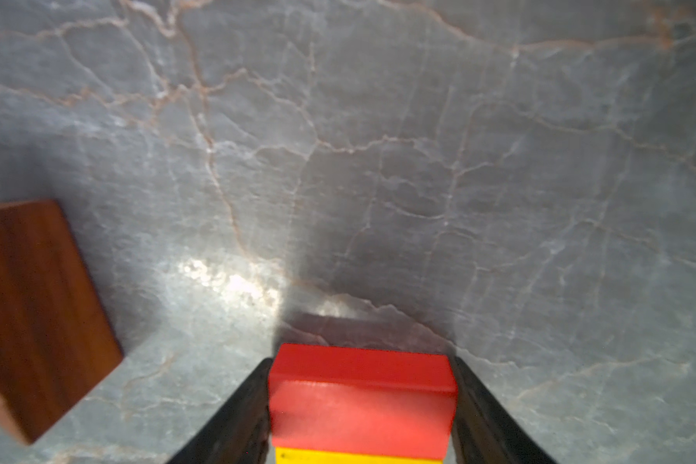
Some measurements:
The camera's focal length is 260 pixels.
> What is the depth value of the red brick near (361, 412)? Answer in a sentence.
I'd estimate 8.1 cm.
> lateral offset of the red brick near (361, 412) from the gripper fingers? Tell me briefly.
Approximately 0.1 cm right.
